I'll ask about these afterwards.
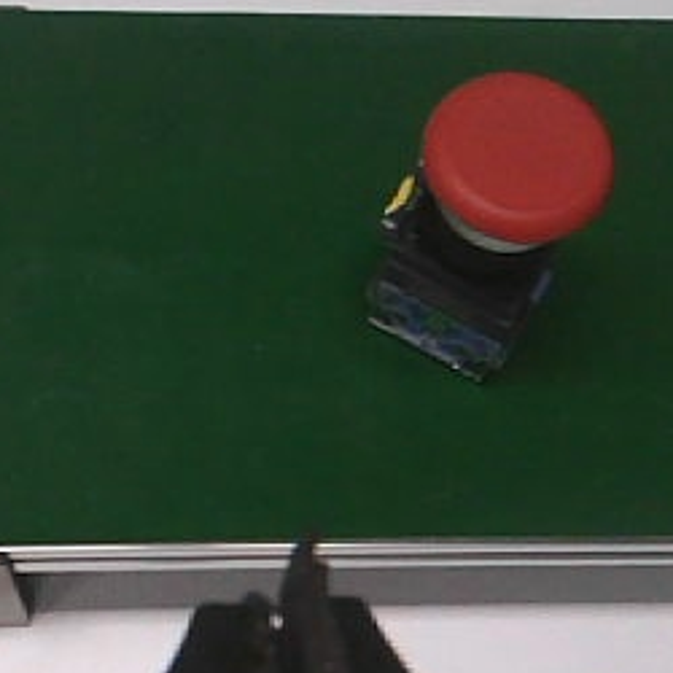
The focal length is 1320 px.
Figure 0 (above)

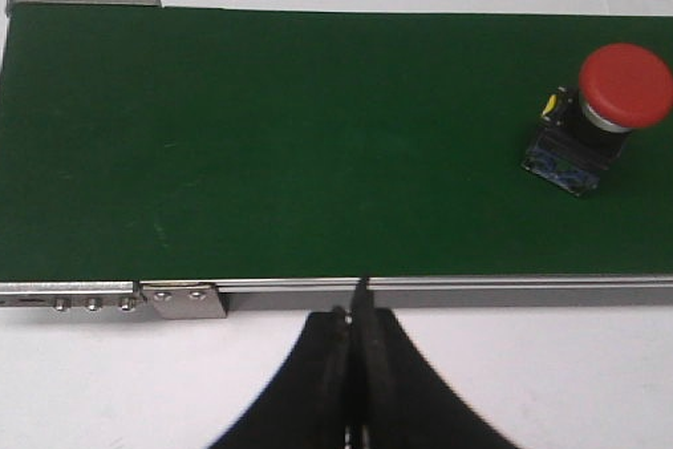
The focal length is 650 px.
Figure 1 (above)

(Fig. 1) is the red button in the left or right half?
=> right
